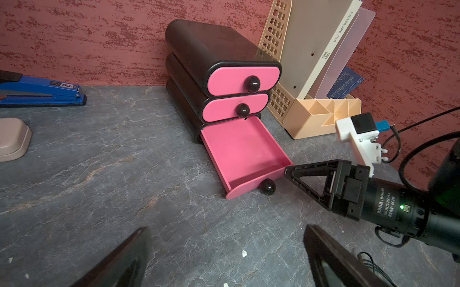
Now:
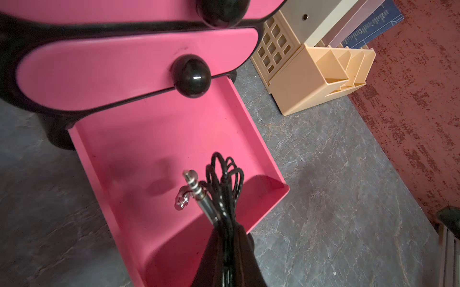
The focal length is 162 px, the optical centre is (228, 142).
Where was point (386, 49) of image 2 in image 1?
[370, 97]
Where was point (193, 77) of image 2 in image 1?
[243, 110]
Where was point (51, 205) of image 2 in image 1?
[189, 161]
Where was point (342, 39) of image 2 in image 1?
[325, 94]
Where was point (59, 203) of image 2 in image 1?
[191, 161]
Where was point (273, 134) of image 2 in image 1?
[288, 148]
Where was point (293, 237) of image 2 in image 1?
[305, 201]
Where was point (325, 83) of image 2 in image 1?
[311, 114]
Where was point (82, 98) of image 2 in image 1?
[211, 116]
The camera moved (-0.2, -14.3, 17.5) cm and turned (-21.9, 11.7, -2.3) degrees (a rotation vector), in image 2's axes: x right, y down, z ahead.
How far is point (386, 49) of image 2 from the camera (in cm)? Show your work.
In image 1: (370, 97)
Lens distortion: small, but non-square pixels can throw off triangulation
Estimated depth: about 43.5 cm
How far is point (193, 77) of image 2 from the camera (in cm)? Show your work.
In image 1: (243, 110)
Lens distortion: small
With the camera's turn undone = (243, 110) rotated by (21.9, -11.7, 2.3) degrees = (212, 36)
Disparity in y = 36 - 77 = -41 px
Pixels from centre = 36 - 142 = -106 px
Depth = (focal length * move down - pixels from centre * move ahead) / disparity = (162 * (-14.3) - (-106) * 17.5) / (-41) = (-2316.6 - (-1855)) / (-41) = -461.6 / (-41) = 11.3 cm
